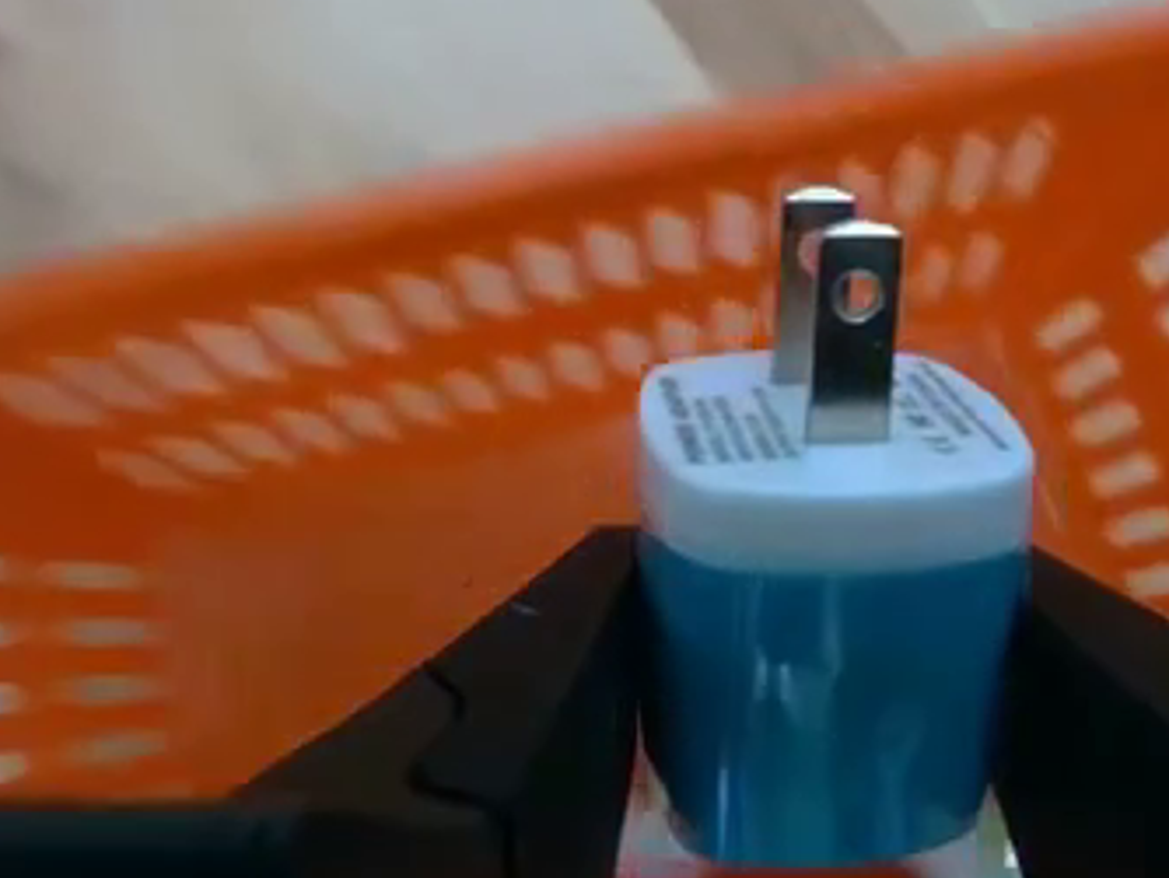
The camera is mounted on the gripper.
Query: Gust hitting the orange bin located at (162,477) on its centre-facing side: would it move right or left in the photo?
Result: left
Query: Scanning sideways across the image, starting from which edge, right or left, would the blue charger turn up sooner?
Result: right
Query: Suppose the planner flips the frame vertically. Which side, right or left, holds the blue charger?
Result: right
